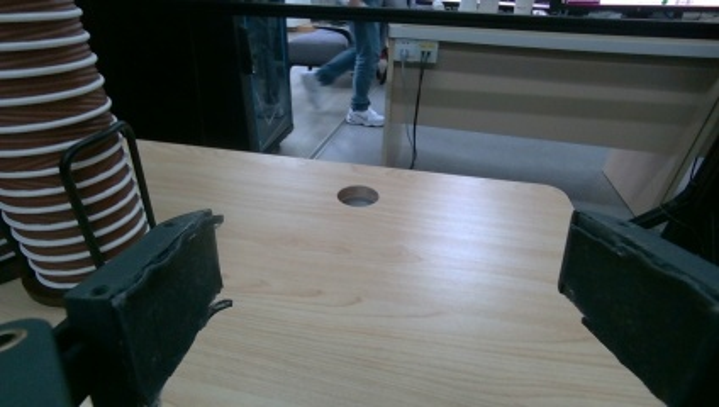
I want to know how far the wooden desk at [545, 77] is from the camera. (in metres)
1.419
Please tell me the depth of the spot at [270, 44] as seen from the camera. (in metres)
1.848
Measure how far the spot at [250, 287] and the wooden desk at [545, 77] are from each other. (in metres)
1.487
